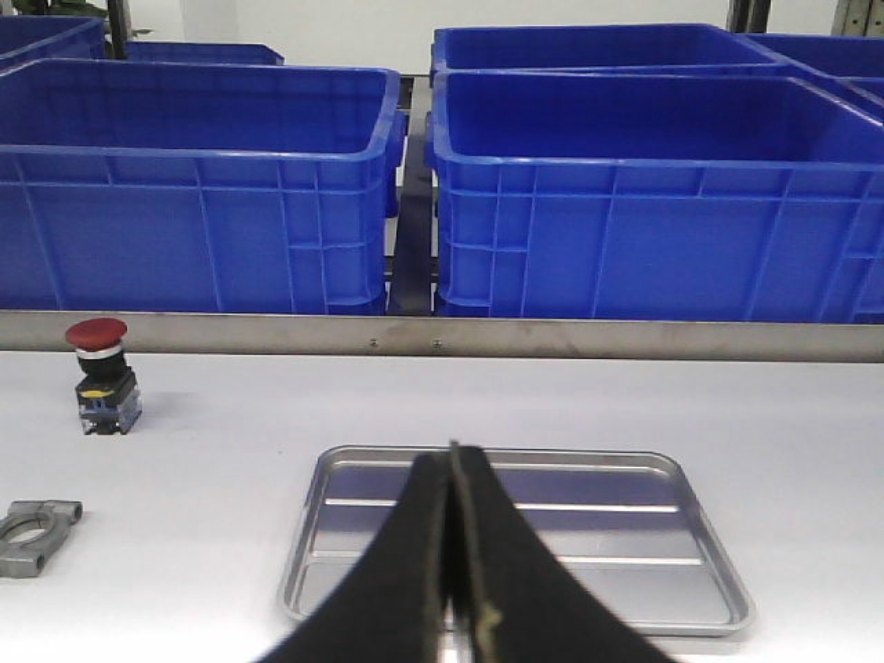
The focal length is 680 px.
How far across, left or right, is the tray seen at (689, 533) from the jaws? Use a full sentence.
I need to move sideways to line up with the tray seen at (689, 533), and the move is 14.0 cm to the right.

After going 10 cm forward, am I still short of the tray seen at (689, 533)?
Yes.

